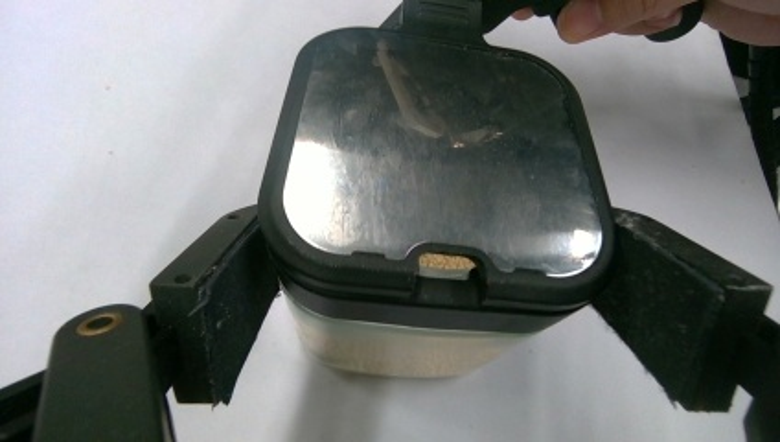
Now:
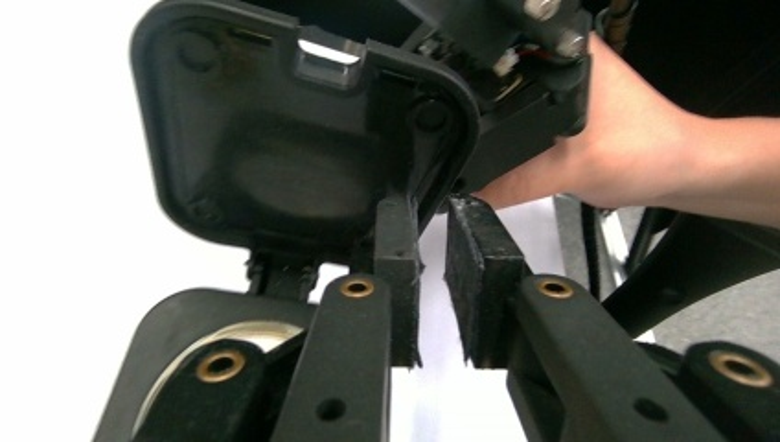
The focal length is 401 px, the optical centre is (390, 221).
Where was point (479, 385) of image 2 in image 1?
hidden
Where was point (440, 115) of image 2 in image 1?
moved
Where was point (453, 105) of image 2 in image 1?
moved
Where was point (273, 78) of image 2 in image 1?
moved
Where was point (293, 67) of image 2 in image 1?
moved
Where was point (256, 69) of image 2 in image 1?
moved
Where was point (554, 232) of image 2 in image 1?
[744, 128]
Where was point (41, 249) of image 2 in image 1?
[197, 122]
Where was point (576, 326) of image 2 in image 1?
on the gripper
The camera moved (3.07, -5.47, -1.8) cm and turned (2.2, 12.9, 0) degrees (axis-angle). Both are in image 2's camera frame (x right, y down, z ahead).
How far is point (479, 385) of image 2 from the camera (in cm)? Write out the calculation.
Match in image 1: hidden, so can't triangulate
Depth ≈ 22.0 cm
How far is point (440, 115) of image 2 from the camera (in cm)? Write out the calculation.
Match in image 1: it moved, so can't triangulate
Depth ≈ 7.8 cm
